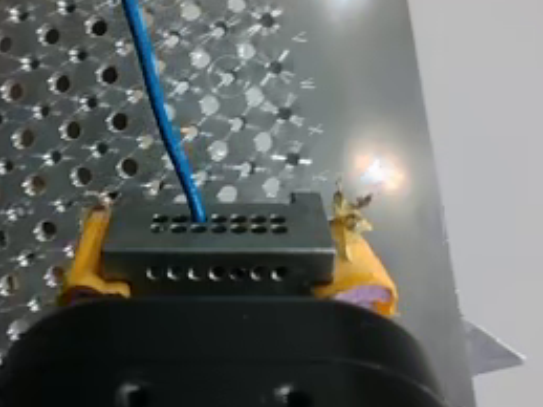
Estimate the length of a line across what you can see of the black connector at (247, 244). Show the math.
True span ≈ 4.1 cm
Endpoints: (103, 244), (332, 244)
Span in pixels = 332 - 103 = 229 px
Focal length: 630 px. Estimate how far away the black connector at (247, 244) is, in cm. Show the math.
Depth = focal length * true span / span in pixels = 630 * 4.1 / 229 = 11.3 cm
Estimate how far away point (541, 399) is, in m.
0.309
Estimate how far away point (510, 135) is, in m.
0.295
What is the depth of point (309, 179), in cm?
27.6
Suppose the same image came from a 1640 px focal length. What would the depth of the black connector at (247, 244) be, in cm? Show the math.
Depth = focal length * true span / span in pixels = 1640 * 4.1 / 229 = 29.4 cm
